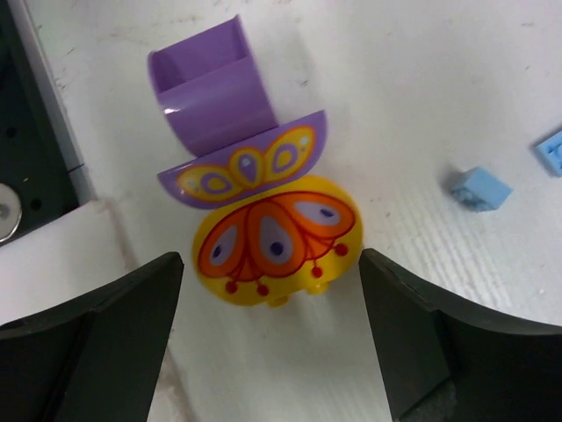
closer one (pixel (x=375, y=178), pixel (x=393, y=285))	pixel (x=393, y=285)
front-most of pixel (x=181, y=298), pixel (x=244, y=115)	pixel (x=244, y=115)
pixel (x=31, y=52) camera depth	7.1 inches
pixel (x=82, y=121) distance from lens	6.9 inches
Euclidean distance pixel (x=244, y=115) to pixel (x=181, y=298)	3.7 inches
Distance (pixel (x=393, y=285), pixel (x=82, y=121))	6.6 inches
